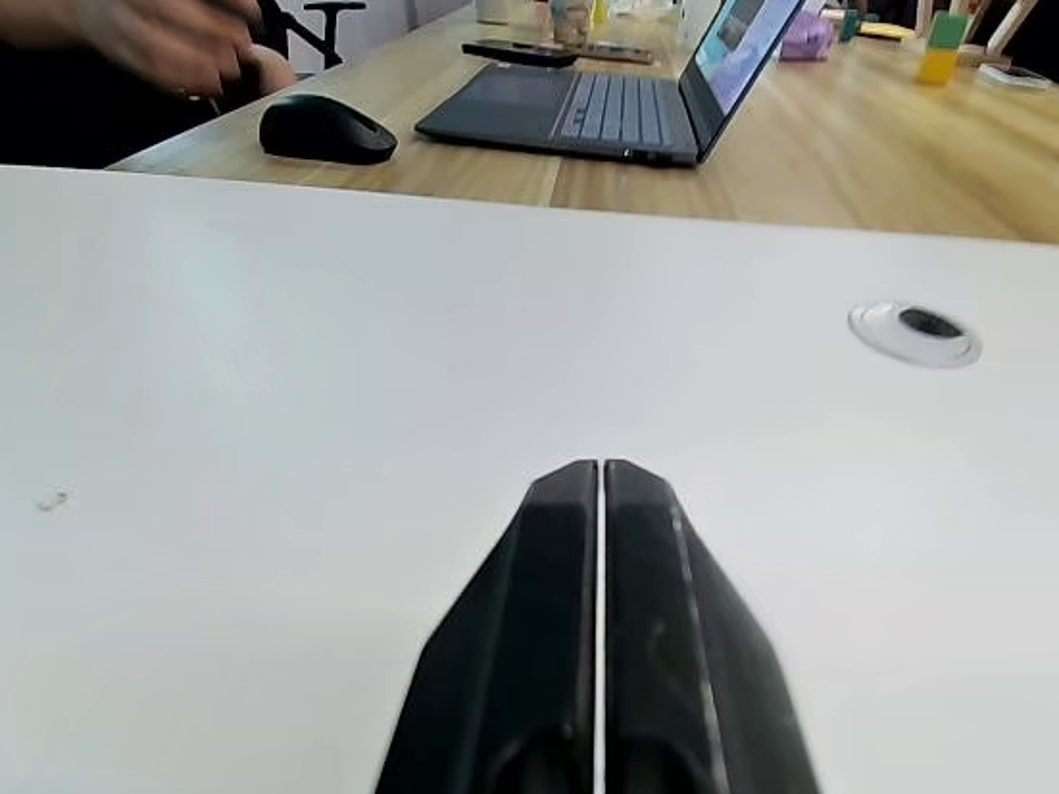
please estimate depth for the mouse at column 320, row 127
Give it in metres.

0.40 metres

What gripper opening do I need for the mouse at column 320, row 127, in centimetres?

4 centimetres

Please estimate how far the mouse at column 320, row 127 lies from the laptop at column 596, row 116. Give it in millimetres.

239 millimetres

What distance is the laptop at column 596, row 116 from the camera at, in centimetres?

52 centimetres

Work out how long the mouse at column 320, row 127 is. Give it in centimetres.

9 centimetres

